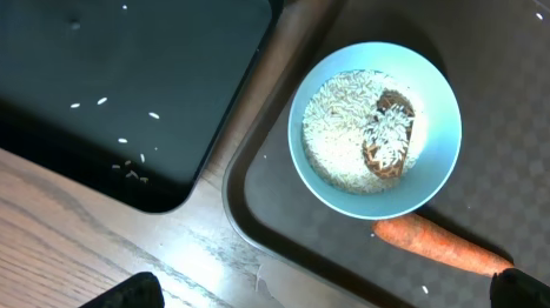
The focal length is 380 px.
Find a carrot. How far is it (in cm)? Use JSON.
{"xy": [410, 232], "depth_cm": 28.4}
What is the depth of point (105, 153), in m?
0.284
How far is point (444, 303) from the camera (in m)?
0.323
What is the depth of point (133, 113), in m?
0.285
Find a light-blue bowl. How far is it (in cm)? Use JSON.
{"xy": [384, 57], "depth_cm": 27.8}
